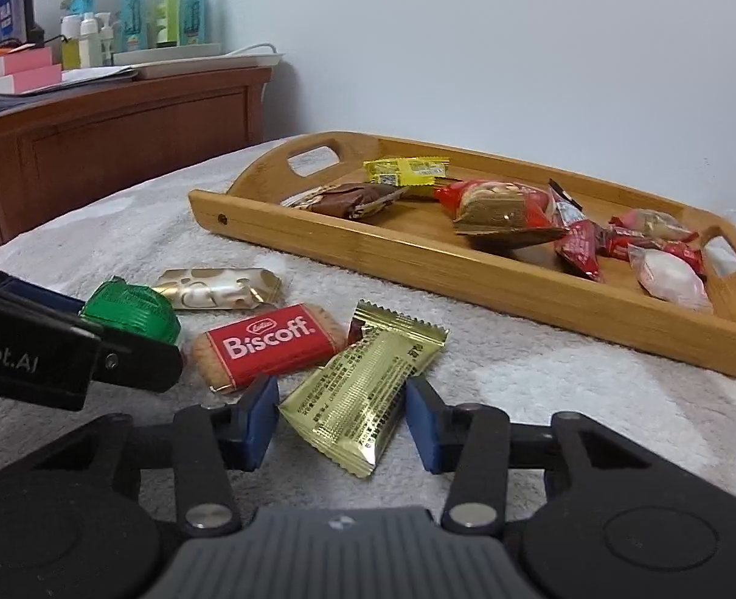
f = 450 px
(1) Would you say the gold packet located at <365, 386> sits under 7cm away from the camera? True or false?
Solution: False
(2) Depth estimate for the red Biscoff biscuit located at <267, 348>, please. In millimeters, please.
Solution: 179mm
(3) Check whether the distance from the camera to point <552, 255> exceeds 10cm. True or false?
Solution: True
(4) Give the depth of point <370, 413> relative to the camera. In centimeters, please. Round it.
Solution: 14cm
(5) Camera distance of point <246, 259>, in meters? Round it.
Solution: 0.26m
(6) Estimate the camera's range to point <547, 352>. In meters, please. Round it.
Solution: 0.20m
